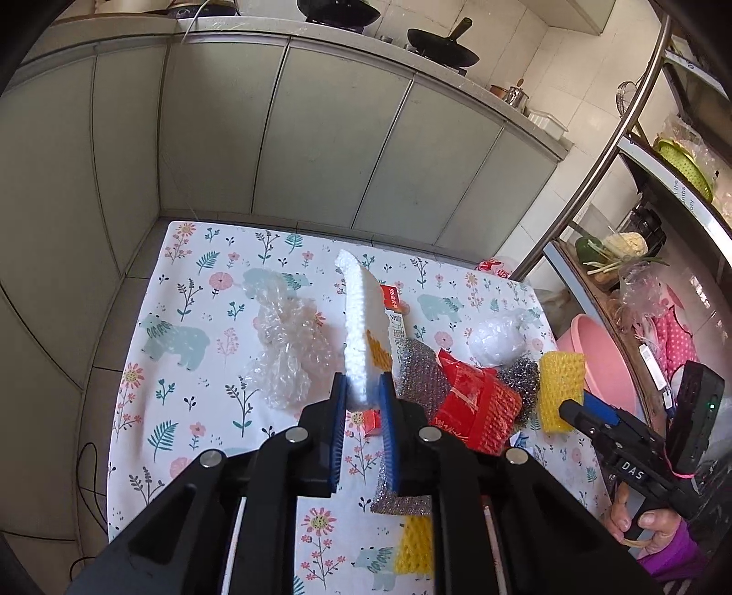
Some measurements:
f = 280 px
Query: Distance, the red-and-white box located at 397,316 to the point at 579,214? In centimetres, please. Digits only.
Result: 71.0
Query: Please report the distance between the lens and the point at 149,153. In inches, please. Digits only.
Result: 23.1
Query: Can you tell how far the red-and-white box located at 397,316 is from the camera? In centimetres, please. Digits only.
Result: 25.3
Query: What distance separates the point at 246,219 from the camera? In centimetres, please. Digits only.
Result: 96.4
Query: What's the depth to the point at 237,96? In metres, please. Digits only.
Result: 0.594
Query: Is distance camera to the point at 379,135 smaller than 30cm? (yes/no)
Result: No
